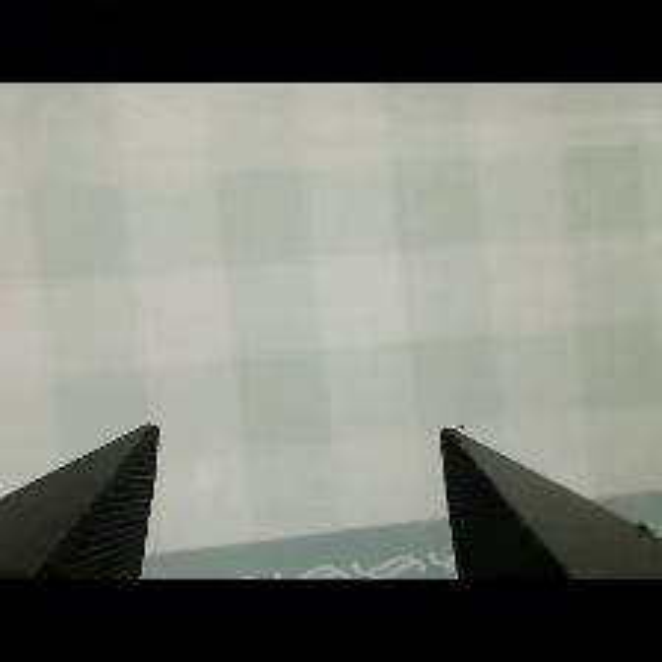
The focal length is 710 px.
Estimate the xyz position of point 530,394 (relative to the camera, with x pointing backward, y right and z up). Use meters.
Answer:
(-0.323, 0.101, -0.024)

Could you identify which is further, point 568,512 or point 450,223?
point 450,223

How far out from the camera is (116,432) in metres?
0.305

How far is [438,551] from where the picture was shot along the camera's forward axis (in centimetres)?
31.8

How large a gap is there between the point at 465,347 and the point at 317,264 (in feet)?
0.250

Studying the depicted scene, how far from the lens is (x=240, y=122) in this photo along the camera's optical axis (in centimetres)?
30.8

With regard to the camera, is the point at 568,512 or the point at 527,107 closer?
the point at 568,512

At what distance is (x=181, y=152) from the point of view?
30.6cm

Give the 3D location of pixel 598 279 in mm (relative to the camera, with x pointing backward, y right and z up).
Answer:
(-325, 133, 29)

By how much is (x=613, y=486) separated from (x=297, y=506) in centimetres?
14.6

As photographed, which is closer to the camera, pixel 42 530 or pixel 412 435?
pixel 42 530

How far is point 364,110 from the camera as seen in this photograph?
0.314 m

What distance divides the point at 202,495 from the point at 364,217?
0.463ft

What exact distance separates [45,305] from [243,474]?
11.1cm

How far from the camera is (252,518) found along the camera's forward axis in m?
0.310

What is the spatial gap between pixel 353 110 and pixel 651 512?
229 mm

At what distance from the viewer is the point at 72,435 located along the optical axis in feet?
0.994

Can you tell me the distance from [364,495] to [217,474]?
6.6cm

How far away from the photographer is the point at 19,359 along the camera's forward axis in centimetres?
30.0

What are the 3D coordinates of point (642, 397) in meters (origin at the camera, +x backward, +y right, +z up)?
(-0.328, 0.155, -0.025)

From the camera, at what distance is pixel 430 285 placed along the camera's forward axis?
317 millimetres
